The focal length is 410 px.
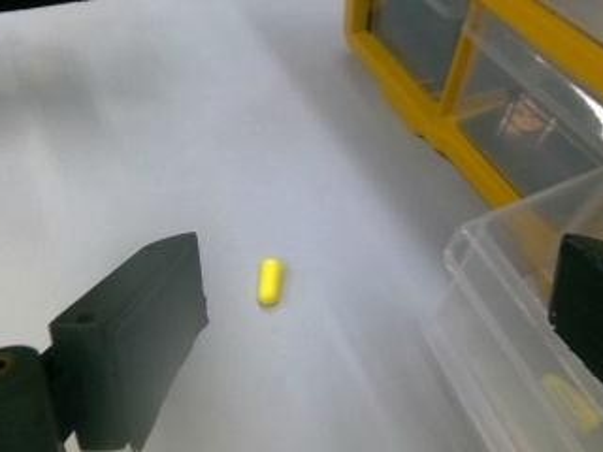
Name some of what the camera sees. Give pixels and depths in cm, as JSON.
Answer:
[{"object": "capsule", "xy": [270, 281], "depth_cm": 22.7}]

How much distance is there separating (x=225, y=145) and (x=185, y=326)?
0.232 m

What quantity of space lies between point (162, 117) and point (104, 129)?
4.2 cm

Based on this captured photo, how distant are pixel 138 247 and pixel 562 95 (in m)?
0.242

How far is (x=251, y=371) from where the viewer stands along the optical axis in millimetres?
210

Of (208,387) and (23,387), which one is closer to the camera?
(23,387)

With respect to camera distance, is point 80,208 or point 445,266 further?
point 80,208

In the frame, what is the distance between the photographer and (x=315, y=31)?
0.388 metres

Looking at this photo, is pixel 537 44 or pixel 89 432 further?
pixel 537 44

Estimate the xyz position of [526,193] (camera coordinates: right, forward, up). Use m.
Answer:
(0.133, 0.231, 0.020)

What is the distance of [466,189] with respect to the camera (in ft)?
0.887

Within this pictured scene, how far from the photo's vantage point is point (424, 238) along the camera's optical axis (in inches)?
9.81

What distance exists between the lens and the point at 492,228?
0.137 metres

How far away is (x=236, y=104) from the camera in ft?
1.081

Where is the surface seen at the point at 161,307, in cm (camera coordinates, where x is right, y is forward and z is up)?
(-2.5, 7.7, -1.5)

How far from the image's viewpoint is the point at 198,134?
0.311 metres

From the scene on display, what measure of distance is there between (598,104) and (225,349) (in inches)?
8.27

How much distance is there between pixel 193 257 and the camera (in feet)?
0.297
